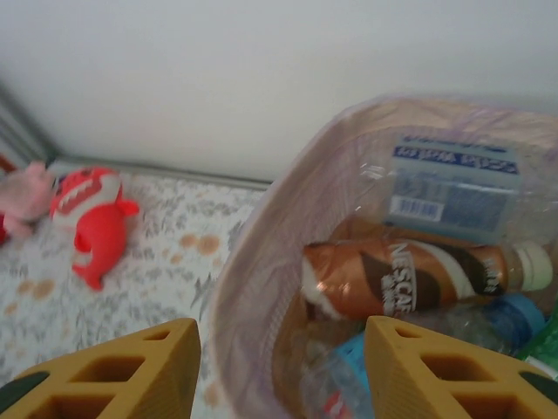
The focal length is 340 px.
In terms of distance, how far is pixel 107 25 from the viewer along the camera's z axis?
0.51 m

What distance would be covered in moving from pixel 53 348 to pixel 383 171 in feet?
1.80

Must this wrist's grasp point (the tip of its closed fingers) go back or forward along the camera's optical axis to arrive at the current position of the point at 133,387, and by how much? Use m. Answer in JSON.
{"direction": "back", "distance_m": 0.034}

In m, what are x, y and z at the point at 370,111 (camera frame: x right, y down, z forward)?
(0.067, -0.072, 0.253)

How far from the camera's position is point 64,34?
0.56 metres

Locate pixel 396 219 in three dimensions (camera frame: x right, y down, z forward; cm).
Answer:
(8.1, 0.8, 24.0)

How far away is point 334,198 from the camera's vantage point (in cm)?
28.4

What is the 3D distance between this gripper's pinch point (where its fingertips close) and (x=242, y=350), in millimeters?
95

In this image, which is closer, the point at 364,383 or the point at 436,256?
the point at 364,383

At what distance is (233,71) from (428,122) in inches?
13.35

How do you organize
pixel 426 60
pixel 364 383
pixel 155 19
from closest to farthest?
pixel 364 383 < pixel 426 60 < pixel 155 19

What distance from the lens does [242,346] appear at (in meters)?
0.18

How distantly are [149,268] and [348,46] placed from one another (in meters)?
0.45

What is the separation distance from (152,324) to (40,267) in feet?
0.89

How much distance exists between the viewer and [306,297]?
23.2cm

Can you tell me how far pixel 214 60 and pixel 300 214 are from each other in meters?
0.35

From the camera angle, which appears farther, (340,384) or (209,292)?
(209,292)

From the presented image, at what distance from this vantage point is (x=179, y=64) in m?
0.53

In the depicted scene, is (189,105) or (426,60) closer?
(426,60)

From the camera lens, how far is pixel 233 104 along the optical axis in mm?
557

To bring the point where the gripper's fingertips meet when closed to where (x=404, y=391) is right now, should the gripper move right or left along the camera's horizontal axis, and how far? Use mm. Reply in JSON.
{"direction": "right", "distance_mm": 24}

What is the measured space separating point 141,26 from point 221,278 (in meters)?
0.47

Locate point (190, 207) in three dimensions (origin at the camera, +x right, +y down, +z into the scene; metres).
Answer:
(-0.166, -0.003, 0.637)

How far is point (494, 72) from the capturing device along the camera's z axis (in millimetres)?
388

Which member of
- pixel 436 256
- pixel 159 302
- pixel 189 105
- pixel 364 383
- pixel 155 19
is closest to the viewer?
pixel 364 383

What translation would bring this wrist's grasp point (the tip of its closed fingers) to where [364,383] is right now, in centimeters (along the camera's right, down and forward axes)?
(4.4, 5.7, 8.5)

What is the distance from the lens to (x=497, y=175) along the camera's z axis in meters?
0.21
